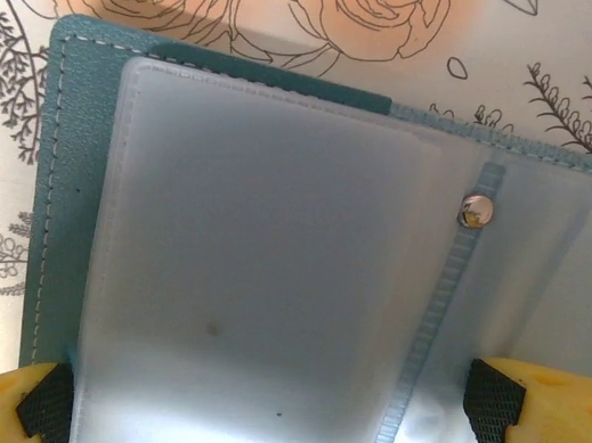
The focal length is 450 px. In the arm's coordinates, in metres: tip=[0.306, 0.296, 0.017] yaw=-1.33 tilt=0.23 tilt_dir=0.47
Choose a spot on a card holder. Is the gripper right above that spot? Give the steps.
Card holder: pixel (274, 223)
Spot straight below the gripper: (272, 382)
Gap right in the image ≈ 0.000 m
Gap up in the image ≈ 0.035 m
Image right, in the arm's axes = (cos(yaw), sin(yaw)) = (cos(-1.33), sin(-1.33)) = (0.238, -0.971)
Image up, in the arm's axes = (-sin(yaw), cos(yaw)) = (0.971, 0.238)
Move = gap right * image right + gap up * image up = 0.000 * (0.238, -0.971) + 0.035 * (0.971, 0.238) = (0.034, 0.008) m
Target = tip + move = (0.306, 0.296) + (0.034, 0.008) = (0.340, 0.304) m
Length of the move = sqrt(0.034^2 + 0.008^2) = 0.035 m
Lined up (within 0.02 m)? 0.035 >= 0.02, so no
